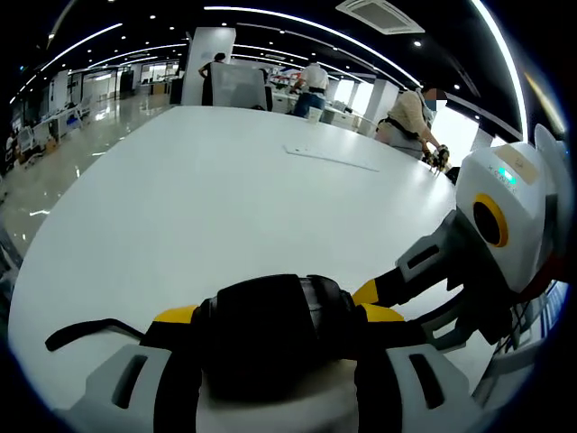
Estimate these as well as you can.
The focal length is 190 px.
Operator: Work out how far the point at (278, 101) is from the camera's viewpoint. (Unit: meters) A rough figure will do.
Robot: approximately 2.50 m
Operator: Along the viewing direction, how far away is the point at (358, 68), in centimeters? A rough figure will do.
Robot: approximately 404 cm
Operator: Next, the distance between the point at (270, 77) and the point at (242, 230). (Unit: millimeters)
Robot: approximately 5888 mm
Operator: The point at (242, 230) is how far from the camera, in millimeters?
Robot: approximately 216 mm
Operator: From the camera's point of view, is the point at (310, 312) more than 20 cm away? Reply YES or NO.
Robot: NO
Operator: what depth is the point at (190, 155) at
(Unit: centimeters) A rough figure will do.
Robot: approximately 33 cm
